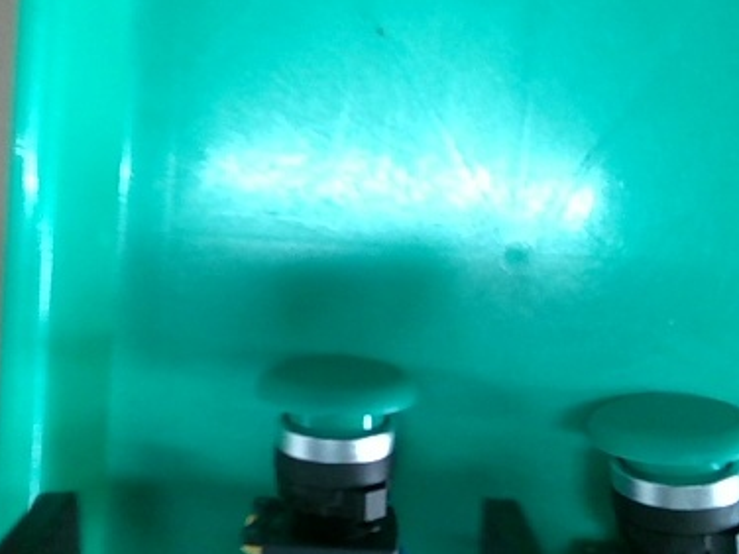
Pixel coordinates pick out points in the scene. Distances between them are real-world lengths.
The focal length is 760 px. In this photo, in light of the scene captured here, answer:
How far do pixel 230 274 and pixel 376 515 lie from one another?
0.235ft

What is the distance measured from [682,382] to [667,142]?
0.206 ft

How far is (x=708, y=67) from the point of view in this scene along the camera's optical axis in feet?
0.654

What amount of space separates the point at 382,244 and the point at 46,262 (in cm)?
8.5

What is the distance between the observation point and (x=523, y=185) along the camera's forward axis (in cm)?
20.1

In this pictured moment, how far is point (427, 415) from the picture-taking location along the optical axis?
20.3 cm

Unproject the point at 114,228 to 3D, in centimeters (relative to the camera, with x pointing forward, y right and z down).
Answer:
(19.9, -6.8, -1.3)

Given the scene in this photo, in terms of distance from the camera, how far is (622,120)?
200mm

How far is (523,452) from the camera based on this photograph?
0.668ft

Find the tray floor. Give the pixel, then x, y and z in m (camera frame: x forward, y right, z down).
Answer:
(490, 6), at (0.198, 0.032, -0.071)

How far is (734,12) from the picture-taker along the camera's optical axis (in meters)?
0.199

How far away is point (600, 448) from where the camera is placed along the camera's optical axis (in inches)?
7.54

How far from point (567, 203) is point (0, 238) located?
0.152 metres

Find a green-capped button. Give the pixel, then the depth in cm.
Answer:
[329, 537], 17.8 cm

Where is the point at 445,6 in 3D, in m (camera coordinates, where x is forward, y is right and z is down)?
(0.198, 0.020, -0.071)

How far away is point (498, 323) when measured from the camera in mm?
202
